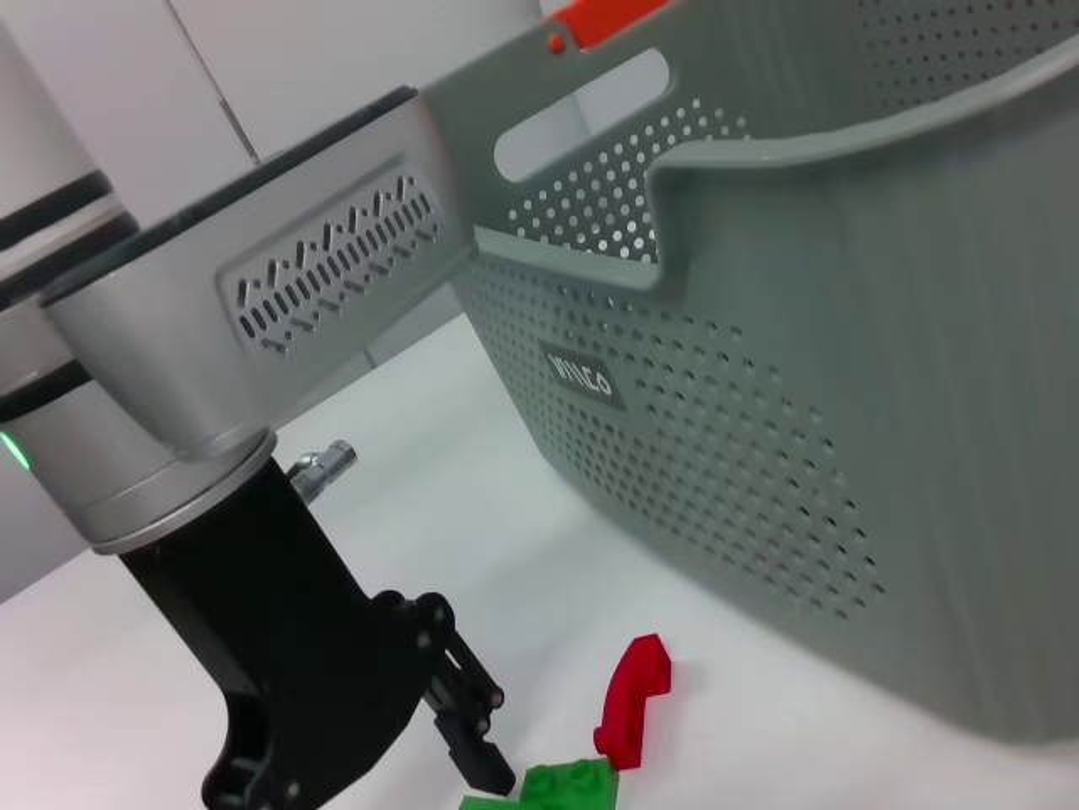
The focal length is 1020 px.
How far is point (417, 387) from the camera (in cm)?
71.2
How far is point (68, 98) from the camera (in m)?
0.72
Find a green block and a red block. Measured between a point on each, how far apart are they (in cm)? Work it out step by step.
Green block: at (585, 783), depth ~ 34.3 cm
Red block: at (643, 675), depth ~ 37.2 cm
Gap in the image plane ~ 3.6 cm
Depth gap = 37.2 - 34.3 = 2.9 cm
Straight-line distance = sqrt(gap in the image plane**2 + depth gap**2) = sqrt(3.6**2 + 2.9**2) = 4.6 cm
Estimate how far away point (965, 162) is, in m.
0.20
